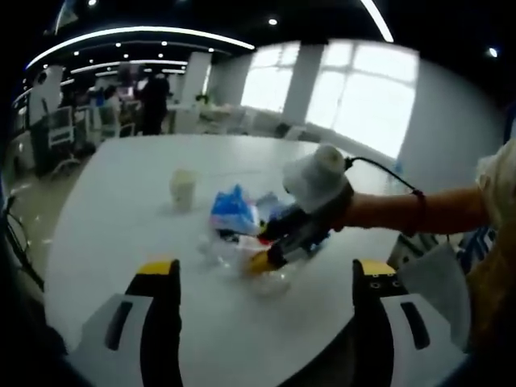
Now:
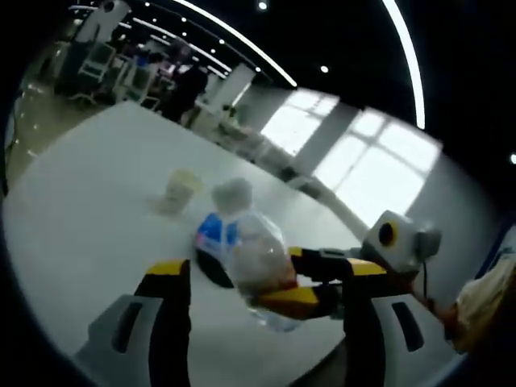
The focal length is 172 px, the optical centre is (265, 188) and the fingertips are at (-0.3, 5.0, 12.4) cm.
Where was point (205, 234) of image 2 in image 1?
[219, 212]
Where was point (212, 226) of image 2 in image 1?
[223, 203]
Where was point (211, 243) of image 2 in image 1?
[226, 218]
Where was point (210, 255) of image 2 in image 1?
[228, 230]
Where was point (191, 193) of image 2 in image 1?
[193, 186]
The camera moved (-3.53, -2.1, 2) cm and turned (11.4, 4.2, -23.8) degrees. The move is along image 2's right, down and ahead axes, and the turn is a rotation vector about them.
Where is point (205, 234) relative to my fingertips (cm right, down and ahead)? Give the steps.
In image 1: (219, 212)
Lens distortion: too large to triangulate
Depth ≈ 30.4 cm
Right of the camera ≈ -11.2 cm
Down from the camera ≈ 8.6 cm
From the fingertips = (right, down, depth) − fingertips = (-11.2, 8.6, 30.4) − (-0.3, 5.0, 12.4) = (-10.9, 3.6, 18.0) cm
Would closing now pinch that exact spot? no
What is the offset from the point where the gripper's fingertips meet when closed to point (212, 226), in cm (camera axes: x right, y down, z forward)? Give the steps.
In image 1: (223, 203)
Lens distortion: small
Without the rotation = (223, 203) rotated by (-11.4, -4.2, 23.8) degrees = (198, 216)
Shift in x = 198 − 212 = -14 px
Pixels from centre = 198 − 265 = -67 px
Depth = (focal length × move right − pixels from centre × move ahead) / shift = (172 × (-3.53) − (-67) × 2) / (-14) = (-607.16 − (-134)) / (-14) = -473.16 / (-14) = 33.8 cm
Right of the camera ≈ -10.9 cm
Down from the camera ≈ 7.7 cm
From the fingertips = (right, down, depth) − fingertips = (-10.9, 7.7, 33.8) − (-0.3, 5.0, 12.4) = (-10.6, 2.7, 21.4) cm
Would closing now pinch that exact spot? no
